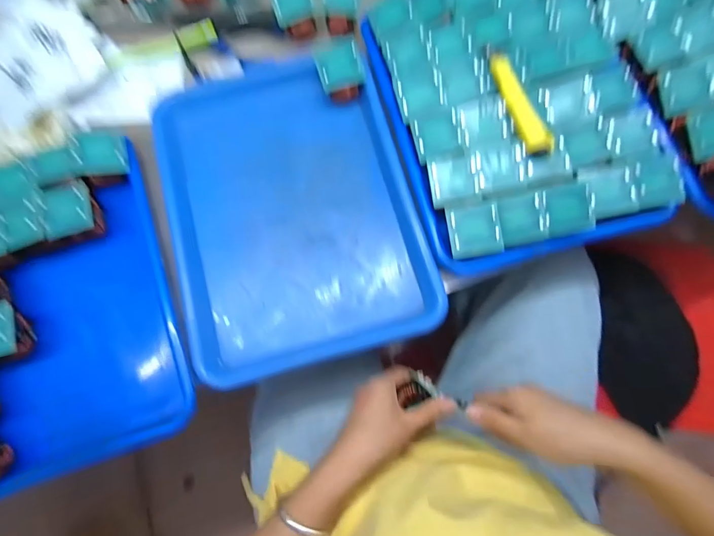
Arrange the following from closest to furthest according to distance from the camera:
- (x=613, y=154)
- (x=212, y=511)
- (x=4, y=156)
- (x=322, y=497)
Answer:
(x=322, y=497), (x=613, y=154), (x=4, y=156), (x=212, y=511)

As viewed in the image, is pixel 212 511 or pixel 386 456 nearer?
pixel 386 456

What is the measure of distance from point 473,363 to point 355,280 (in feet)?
0.742

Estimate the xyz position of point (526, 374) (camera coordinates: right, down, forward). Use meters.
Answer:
(0.205, 0.128, 0.482)

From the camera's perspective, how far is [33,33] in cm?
45.7

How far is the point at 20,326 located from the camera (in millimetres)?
393

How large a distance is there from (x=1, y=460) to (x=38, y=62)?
1.391 feet

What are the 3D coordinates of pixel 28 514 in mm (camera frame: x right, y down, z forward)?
(-891, 669, 1081)

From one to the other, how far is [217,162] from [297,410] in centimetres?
31.8

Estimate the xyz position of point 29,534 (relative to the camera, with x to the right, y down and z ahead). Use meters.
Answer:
(-0.881, 0.718, 1.074)

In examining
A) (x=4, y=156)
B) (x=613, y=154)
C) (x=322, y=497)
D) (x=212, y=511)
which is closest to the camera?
(x=322, y=497)

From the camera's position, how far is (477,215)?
1.244ft

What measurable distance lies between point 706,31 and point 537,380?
0.414 meters

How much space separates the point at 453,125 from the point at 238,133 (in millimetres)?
242

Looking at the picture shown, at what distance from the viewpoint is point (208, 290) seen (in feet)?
1.358

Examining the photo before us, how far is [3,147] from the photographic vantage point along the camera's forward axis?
44.7 centimetres

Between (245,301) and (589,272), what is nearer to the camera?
(245,301)

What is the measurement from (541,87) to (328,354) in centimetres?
34.5

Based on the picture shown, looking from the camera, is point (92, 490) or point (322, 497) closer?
point (322, 497)

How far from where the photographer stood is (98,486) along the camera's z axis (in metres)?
1.072

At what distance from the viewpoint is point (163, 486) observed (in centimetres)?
106.0

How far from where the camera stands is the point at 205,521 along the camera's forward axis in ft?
3.367

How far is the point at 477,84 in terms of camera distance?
409mm
